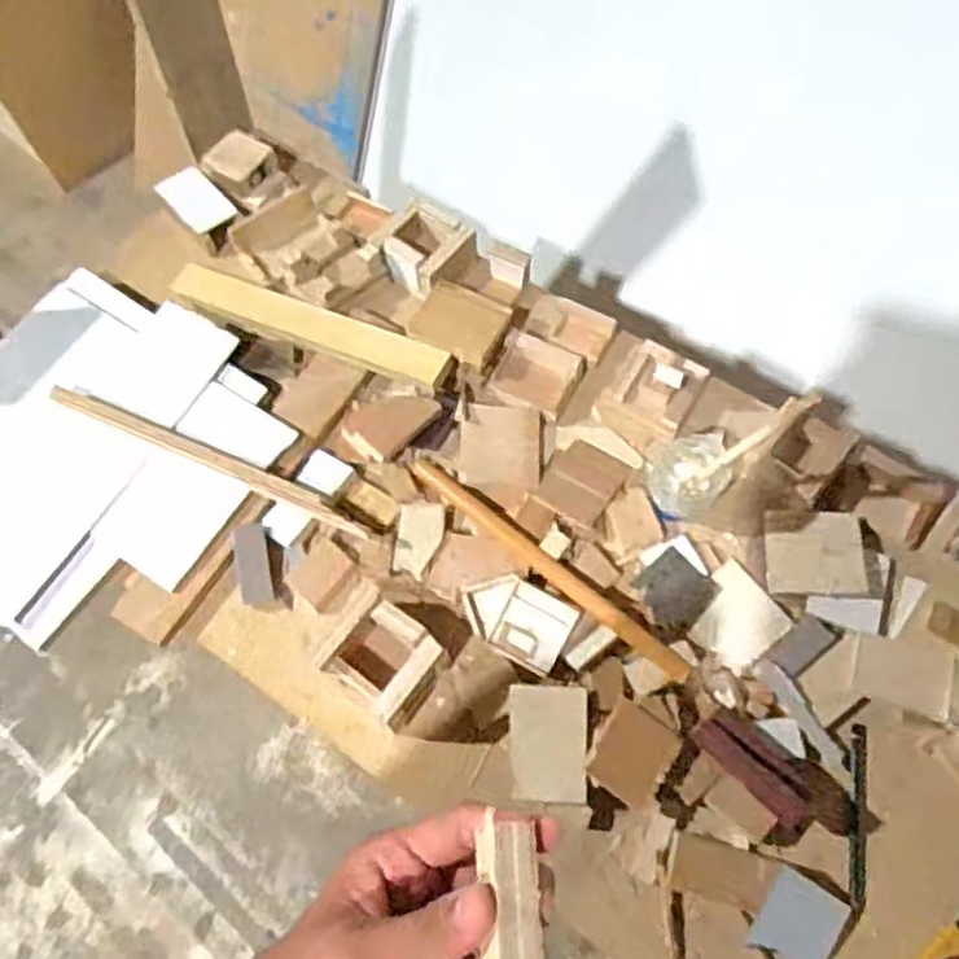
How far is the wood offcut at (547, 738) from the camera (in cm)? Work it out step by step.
Edge pixels: (546, 685), (546, 805)
Physical span ≈ 10.3 cm
Span in the image = 805 − 685 = 120 px
Focal length ≈ 800 px
Distance from the camera = focal length × physical span / span in the image = 800 × 10.3 / 120 = 68.7 cm
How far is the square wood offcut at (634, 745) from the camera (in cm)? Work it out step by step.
Edge pixels: (649, 711), (599, 787)
Physical span ≈ 7.8 cm
Span in the image = √((649 − 599)² + (787 − 711)²) = 91 px
Distance from the camera = focal length × physical span / span in the image = 800 × 7.8 / 91 = 68.6 cm
